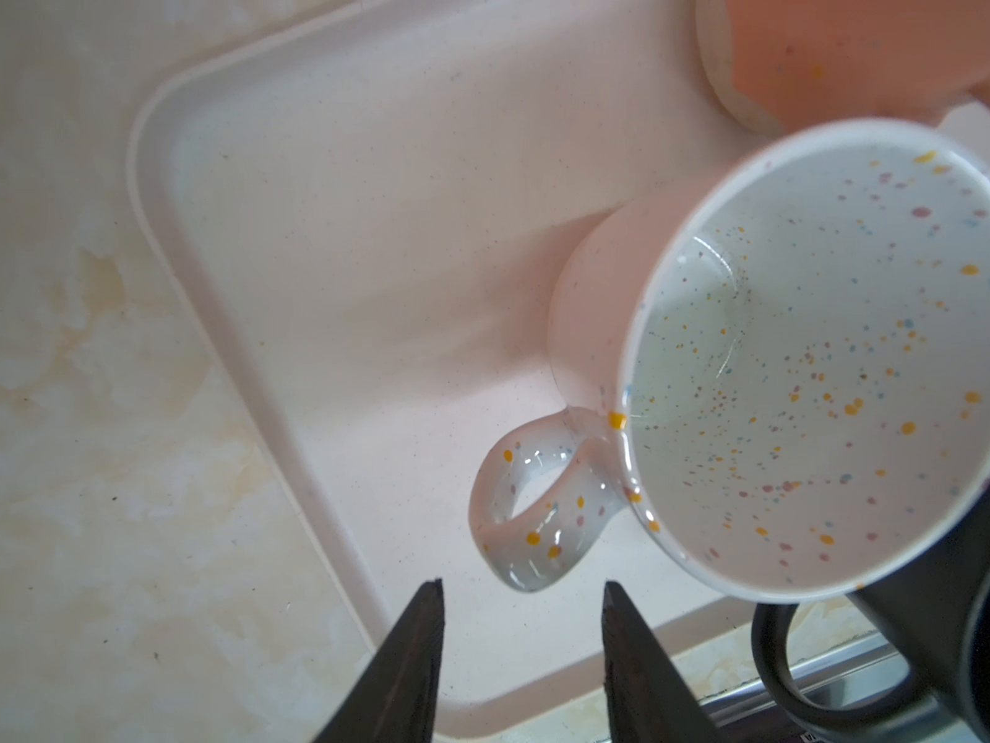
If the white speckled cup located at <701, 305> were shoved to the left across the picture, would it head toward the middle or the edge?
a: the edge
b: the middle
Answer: b
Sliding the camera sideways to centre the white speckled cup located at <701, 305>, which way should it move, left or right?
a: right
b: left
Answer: a
